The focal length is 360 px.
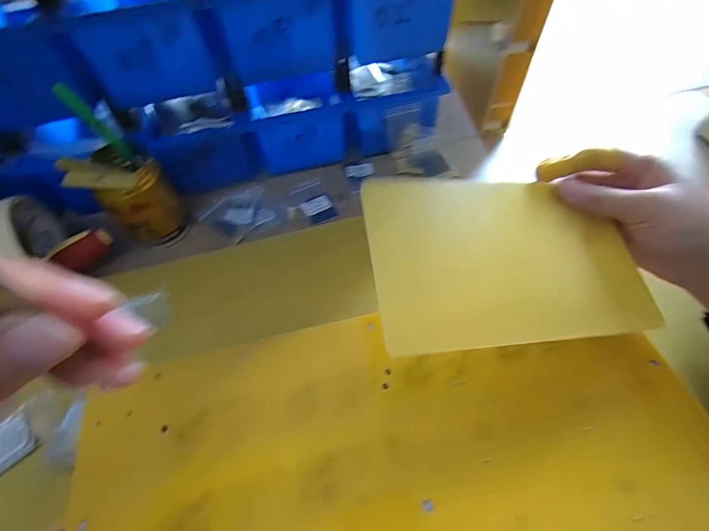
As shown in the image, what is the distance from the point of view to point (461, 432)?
0.743ft

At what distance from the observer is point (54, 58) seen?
11.55 inches

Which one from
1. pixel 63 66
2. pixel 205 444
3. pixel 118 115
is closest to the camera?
pixel 205 444

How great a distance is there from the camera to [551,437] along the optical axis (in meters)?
0.230

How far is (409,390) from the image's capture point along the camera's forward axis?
0.244 metres

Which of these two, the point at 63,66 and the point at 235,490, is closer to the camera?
the point at 235,490

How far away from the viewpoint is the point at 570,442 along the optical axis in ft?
0.747

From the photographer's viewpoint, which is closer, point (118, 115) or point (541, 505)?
point (541, 505)

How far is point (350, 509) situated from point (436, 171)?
1.152 feet

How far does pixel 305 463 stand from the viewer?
215mm

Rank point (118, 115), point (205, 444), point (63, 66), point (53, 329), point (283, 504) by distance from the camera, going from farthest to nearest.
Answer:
1. point (118, 115)
2. point (63, 66)
3. point (205, 444)
4. point (283, 504)
5. point (53, 329)

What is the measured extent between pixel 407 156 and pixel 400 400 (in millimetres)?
300

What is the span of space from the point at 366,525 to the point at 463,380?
106 millimetres

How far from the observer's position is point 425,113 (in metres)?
0.414

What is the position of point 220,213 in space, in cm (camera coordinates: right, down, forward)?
(-15.0, -5.8, 40.2)

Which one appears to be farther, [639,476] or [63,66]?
[63,66]

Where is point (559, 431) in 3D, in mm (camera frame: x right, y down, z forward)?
(132, 107, 231)

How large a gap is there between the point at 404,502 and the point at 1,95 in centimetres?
44.3

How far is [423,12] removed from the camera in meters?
0.330

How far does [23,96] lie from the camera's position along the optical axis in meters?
0.311

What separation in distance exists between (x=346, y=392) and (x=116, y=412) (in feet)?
0.494

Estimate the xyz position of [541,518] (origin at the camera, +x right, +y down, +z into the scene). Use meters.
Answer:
(0.106, 0.143, 0.204)

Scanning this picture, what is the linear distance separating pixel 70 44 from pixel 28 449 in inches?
12.57
